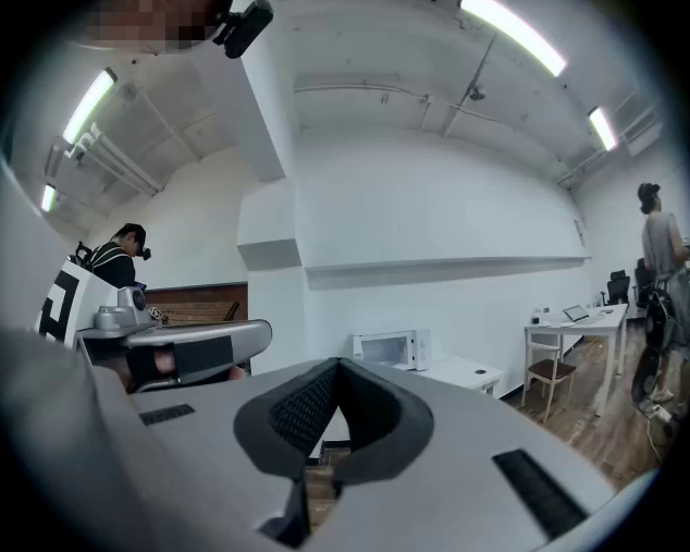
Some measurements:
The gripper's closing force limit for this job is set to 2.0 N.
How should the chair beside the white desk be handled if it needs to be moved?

It should be grasped firmly by its frame and lifted rather than dragged, so that the floor is not scratched.

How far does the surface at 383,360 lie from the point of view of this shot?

101.5 cm

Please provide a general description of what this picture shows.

The picture shows a fisheye view from a grey gripper device in a white-walled room with strip lights, a white microwave, a desk with a laptop and a chair, and people wearing dark caps on either side.

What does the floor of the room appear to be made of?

The floor appears to be made of wood or wood-effect planks.

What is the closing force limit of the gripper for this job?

The closing force limit of the gripper is 2.0 N.

